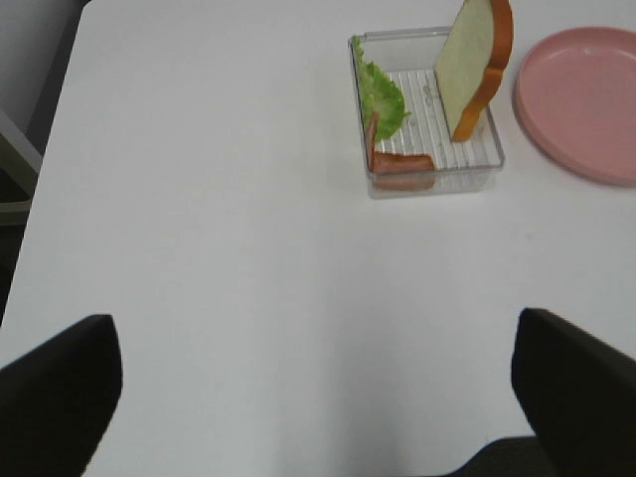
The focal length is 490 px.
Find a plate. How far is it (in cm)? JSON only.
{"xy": [577, 77], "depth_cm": 57.4}
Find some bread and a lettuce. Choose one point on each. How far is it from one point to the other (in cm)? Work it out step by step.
Bread: at (473, 59), depth ≈ 48.0 cm
Lettuce: at (381, 96), depth ≈ 56.1 cm
Offset across the image ≈ 8.0 cm
Depth offset = 56.1 - 48.0 = 8.1 cm
Straight-line distance = √(offset across the image² + depth offset²) = √(8.0² + 8.1²) = 11.4 cm
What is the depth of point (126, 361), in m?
0.432
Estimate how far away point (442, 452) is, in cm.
39.7
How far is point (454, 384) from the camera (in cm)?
42.1
